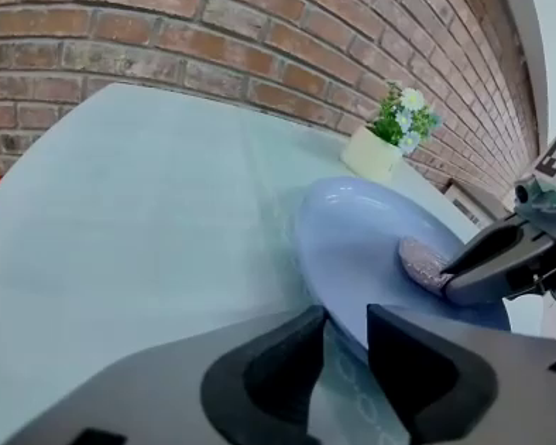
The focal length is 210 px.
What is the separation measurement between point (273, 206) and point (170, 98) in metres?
0.295

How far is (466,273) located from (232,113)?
41.4 centimetres

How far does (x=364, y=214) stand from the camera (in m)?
0.228

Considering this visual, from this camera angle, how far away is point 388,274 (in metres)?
0.172

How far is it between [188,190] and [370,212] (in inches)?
7.63

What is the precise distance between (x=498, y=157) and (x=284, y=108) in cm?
147.8

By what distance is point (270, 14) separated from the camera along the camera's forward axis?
0.293m

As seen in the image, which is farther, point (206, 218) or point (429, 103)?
point (429, 103)

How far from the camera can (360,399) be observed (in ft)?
0.317

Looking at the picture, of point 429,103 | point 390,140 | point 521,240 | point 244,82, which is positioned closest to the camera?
point 521,240

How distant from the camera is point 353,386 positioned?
4.03 inches

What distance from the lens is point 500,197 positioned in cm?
143.3

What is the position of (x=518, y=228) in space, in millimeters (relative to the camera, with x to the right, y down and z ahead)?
(205, 10, 110)

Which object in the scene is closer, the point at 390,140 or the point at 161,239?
the point at 161,239

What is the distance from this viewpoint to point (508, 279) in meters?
0.096

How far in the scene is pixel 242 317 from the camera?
0.124 m

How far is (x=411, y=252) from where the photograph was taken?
7.37 inches

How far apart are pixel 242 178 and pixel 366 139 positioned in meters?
0.224

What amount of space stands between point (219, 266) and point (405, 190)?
392 mm

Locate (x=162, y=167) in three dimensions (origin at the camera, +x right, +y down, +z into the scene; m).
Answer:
(-0.112, -0.050, 0.200)

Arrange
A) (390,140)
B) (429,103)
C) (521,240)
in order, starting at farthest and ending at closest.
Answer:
(429,103), (390,140), (521,240)

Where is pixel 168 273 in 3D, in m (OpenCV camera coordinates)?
(-0.068, 0.031, 0.131)

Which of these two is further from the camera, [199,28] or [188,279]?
[199,28]
